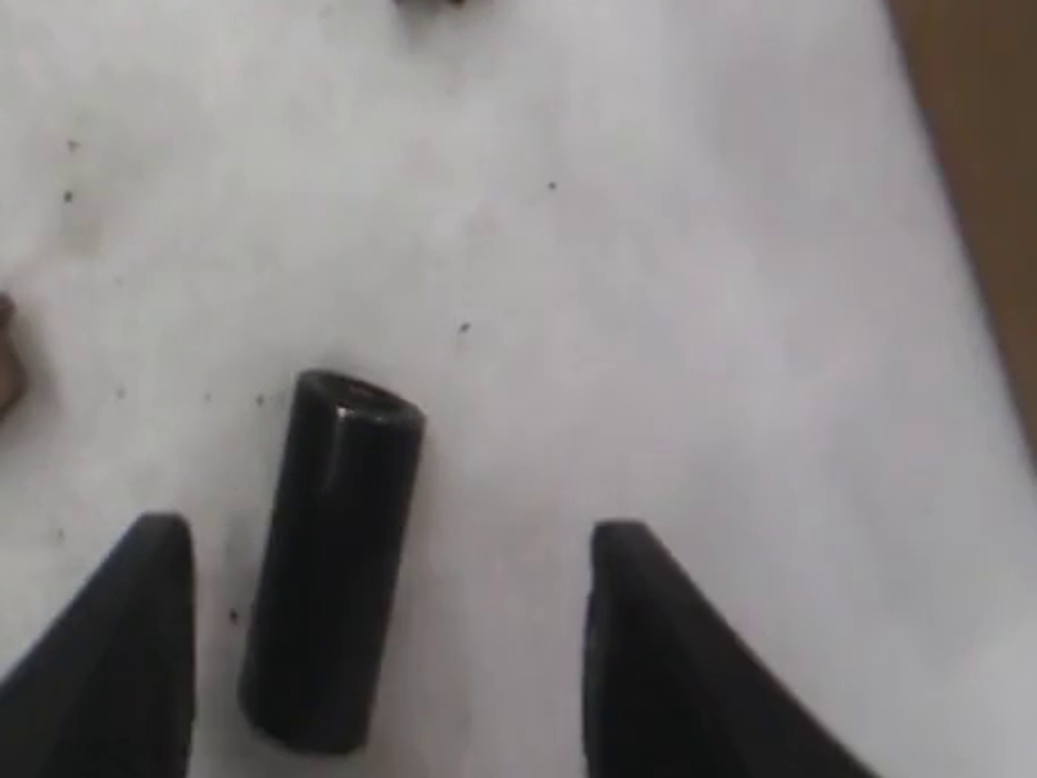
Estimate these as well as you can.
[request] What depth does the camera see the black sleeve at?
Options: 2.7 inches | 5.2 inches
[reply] 5.2 inches
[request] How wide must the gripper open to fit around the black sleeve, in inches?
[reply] 0.6 inches
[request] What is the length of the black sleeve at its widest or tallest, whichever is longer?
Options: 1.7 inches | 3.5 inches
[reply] 1.7 inches
